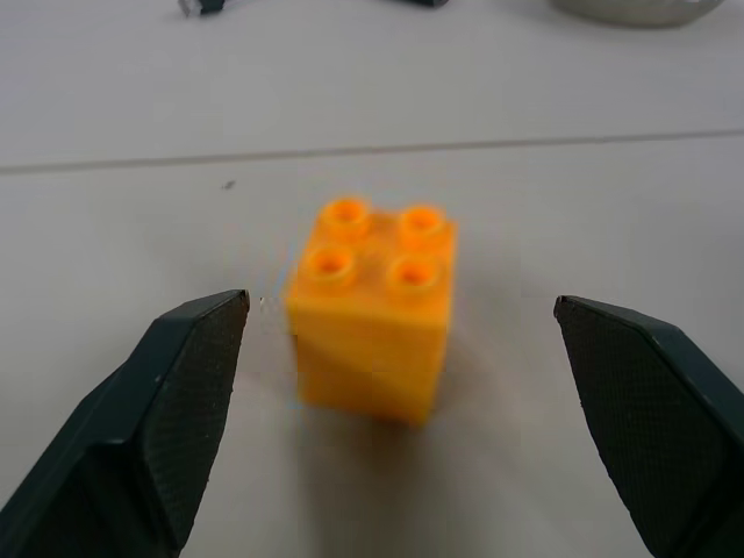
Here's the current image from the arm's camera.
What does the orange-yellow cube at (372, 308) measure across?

around 0.033 m

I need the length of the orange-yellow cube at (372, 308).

around 0.049 m

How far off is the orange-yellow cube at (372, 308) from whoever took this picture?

around 0.091 m

